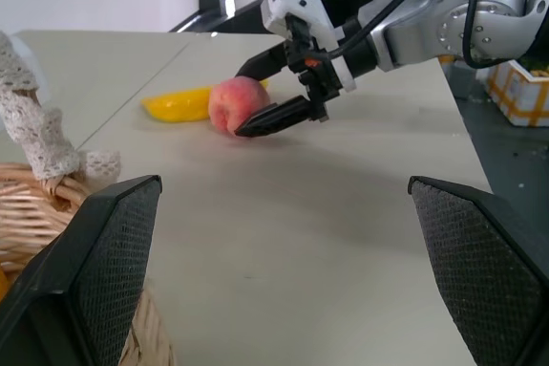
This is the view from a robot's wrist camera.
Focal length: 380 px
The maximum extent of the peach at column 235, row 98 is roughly 6.3 cm.
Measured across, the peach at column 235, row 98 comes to 4.4 cm.
